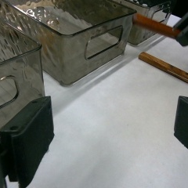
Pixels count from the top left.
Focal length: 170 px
(1) I need to know if the knife handle at (153, 26) is closer than 40 cm to the camera.
[A] No
[B] Yes
Solution: B
(2) Checking: how far is the point at (128, 180) from my camera right now?
[A] 8.2 cm
[B] 15.9 cm
[C] 30.7 cm
Solution: B
(3) How far back from the lens is the point at (14, 174)?
[A] 14.9 cm
[B] 10.2 cm
[C] 22.0 cm
[D] 6.9 cm
Solution: D
(4) How far does the camera sit from the point at (66, 133)?
[A] 58.9 cm
[B] 33.2 cm
[C] 18.7 cm
[D] 10.5 cm
Solution: C
(5) Please determine whether the point at (92, 131) is closer to the camera than the point at (92, 82).
[A] Yes
[B] No
Solution: A
(6) Quick one: depth of the point at (16, 41)?
[A] 12.6 cm
[B] 8.1 cm
[C] 5.2 cm
[D] 19.7 cm
Solution: D
(7) The point at (164, 117) is how far from the camera?
[A] 22.0 cm
[B] 34.3 cm
Solution: A
